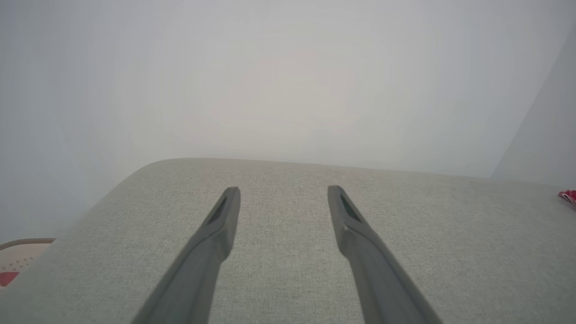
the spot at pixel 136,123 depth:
61.6 centimeters
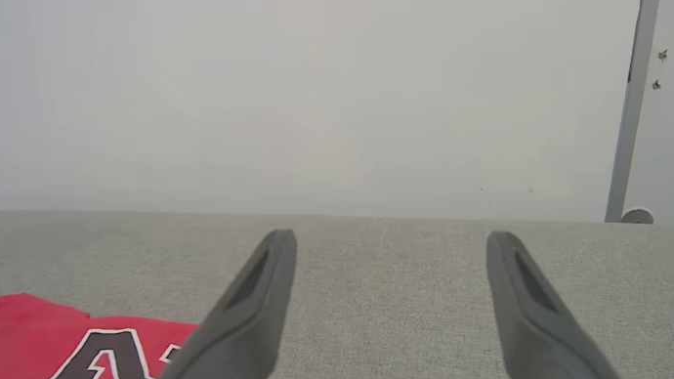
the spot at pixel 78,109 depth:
63.0 centimeters
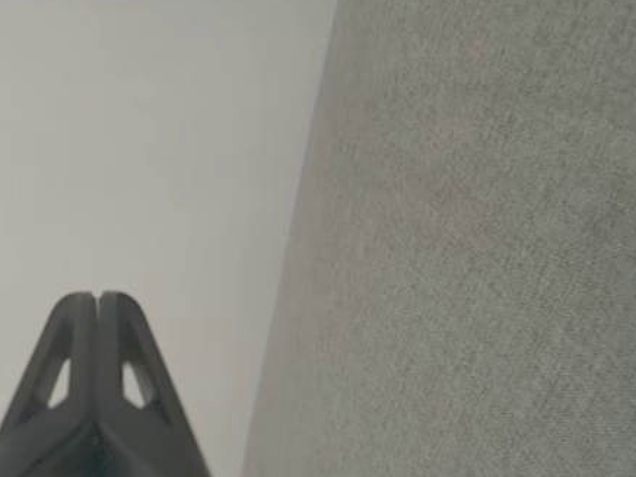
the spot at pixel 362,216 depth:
33.8 centimeters
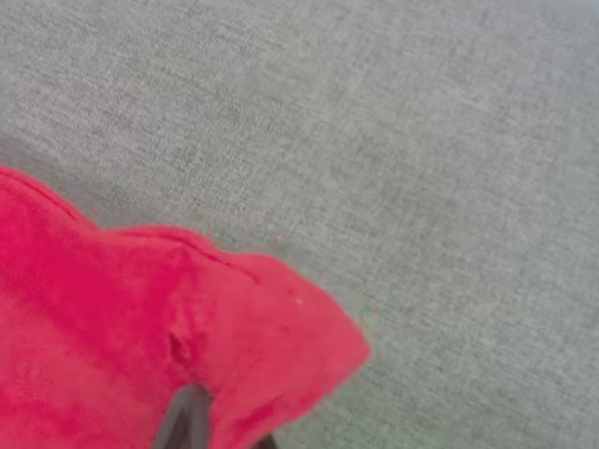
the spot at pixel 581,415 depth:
17.3 centimeters
